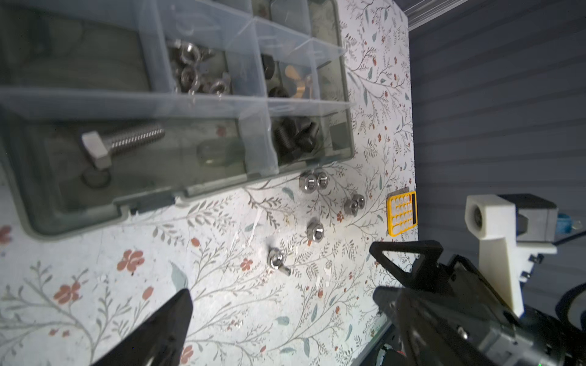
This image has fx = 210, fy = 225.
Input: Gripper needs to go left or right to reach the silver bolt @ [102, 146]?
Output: left
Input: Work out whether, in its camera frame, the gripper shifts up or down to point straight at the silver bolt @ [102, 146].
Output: up
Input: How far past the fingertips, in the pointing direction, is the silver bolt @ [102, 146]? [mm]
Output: 68
